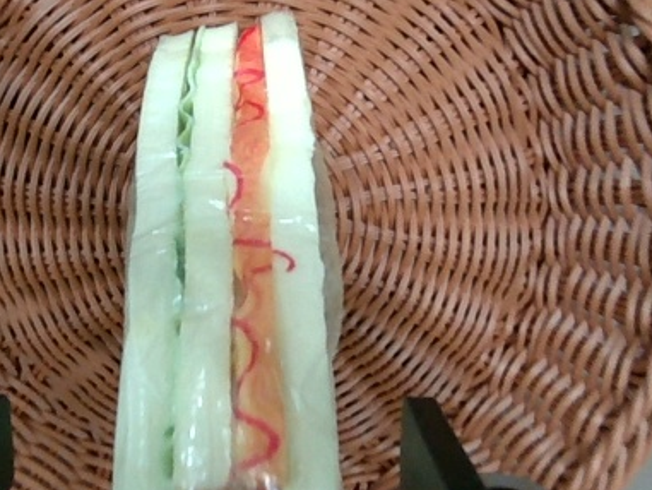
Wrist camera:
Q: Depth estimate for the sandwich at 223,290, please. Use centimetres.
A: 16 cm.
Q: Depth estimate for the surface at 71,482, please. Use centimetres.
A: 25 cm.
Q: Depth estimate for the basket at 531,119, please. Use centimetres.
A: 24 cm.
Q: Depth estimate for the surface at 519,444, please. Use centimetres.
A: 25 cm.
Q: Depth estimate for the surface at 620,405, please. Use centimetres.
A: 23 cm.
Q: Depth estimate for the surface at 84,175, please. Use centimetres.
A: 24 cm.
